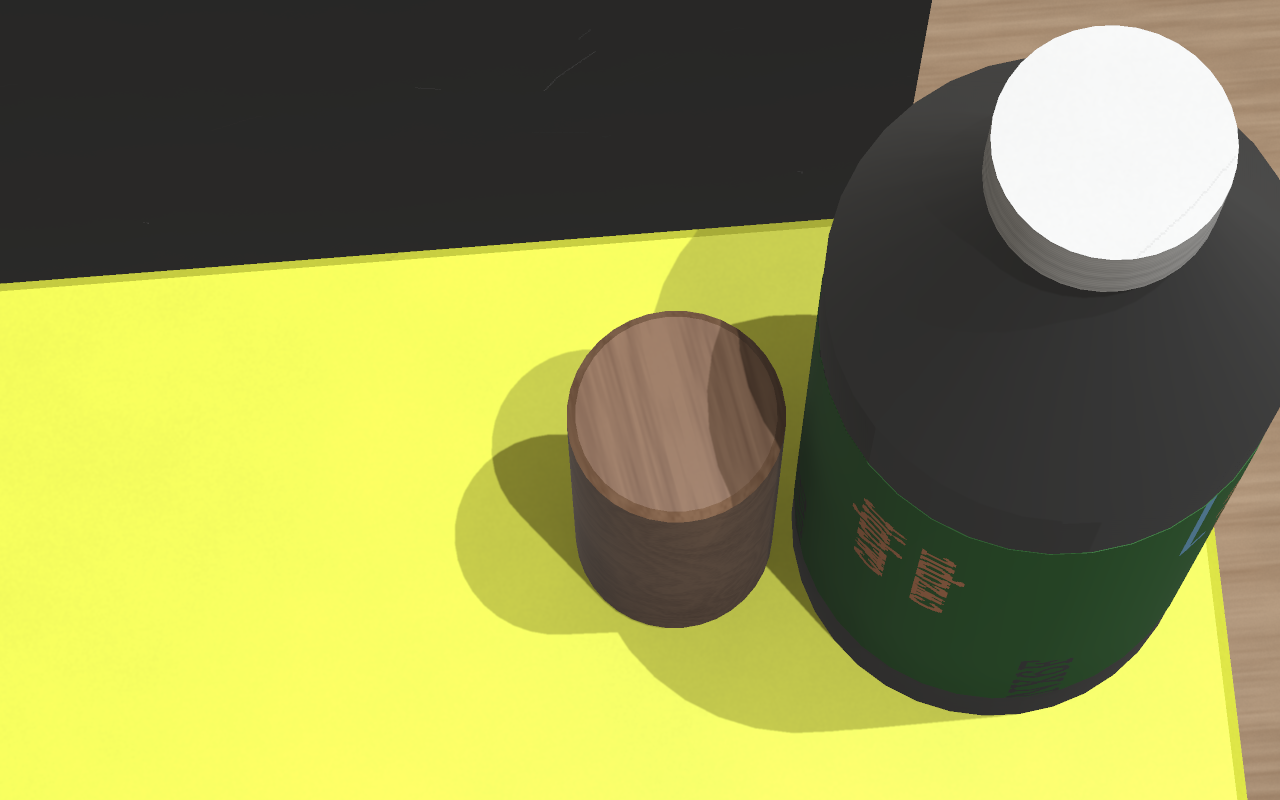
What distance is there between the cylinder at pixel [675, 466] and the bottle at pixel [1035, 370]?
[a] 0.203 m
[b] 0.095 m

[b]

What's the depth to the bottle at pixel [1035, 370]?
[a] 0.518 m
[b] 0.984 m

[a]

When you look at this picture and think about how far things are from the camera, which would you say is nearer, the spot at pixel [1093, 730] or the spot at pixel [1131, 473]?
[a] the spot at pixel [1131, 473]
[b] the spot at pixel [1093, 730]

[a]

